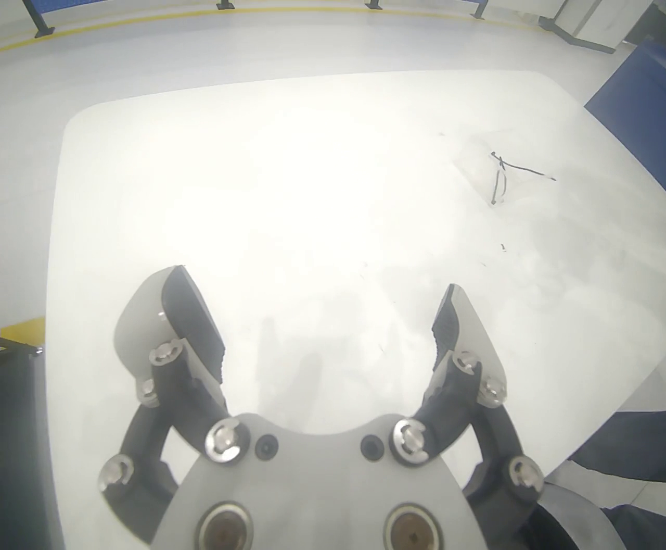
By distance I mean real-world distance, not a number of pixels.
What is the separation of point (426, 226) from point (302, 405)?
0.801 feet

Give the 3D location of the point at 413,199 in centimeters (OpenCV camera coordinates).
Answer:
(11.8, -9.8, 32.3)

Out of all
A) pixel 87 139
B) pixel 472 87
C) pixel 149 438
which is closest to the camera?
pixel 149 438

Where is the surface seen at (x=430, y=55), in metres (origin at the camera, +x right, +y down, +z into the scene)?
(0.865, -1.771, 1.906)

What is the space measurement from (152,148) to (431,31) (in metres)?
3.049

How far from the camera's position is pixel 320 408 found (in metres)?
0.206

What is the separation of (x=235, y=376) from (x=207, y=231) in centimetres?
15.5

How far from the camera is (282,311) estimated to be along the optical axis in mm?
239

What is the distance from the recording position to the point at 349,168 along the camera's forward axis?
0.335 m

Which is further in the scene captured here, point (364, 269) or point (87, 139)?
point (87, 139)

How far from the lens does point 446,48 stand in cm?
201.8

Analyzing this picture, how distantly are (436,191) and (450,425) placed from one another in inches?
13.06

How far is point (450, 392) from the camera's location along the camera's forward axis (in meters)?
0.073

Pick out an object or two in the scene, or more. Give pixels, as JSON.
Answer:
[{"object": "clear bag", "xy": [520, 187]}]

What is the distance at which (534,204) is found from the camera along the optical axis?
0.346 meters

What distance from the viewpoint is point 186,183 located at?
29.4 cm

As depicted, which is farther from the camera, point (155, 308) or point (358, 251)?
point (358, 251)

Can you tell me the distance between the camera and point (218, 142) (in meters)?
0.330
